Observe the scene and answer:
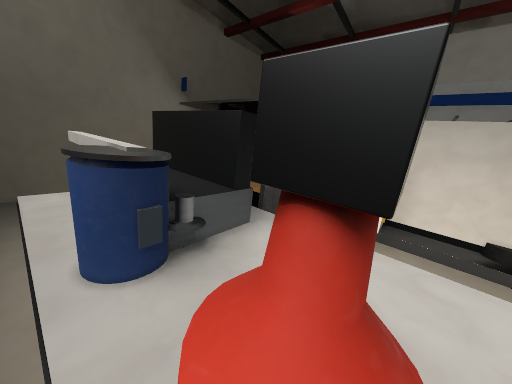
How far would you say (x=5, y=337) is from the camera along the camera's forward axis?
135.2 centimetres

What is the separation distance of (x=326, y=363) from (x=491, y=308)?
4.746ft

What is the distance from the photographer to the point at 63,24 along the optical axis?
11.156 feet

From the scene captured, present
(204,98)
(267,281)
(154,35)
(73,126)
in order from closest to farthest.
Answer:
1. (267,281)
2. (73,126)
3. (154,35)
4. (204,98)

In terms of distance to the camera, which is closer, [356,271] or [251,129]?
[356,271]

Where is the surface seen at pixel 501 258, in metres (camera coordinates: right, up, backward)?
(3.634, -0.984, -2.882)

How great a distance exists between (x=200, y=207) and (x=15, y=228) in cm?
330.4

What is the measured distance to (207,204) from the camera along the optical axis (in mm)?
1235

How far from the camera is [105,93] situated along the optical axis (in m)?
4.05

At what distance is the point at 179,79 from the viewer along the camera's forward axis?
5.14 m

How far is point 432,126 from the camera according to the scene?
330.9 cm

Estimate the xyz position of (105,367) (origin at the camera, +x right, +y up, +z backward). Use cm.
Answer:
(-42.0, -48.9, -54.3)

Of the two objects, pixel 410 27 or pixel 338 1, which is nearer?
pixel 338 1

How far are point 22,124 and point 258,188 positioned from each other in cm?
417.9

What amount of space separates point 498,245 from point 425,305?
3611 millimetres

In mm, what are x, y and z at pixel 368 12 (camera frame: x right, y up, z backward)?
(2670, 4260, -4622)

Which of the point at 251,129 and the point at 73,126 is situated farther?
the point at 73,126

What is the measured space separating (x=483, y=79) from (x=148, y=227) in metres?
7.17

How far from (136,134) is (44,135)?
60.54 inches

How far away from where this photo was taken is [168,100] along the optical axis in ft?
16.57

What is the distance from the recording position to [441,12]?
14.300 feet

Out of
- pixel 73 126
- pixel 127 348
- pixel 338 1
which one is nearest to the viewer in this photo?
pixel 127 348

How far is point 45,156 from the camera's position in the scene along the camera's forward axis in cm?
361.4
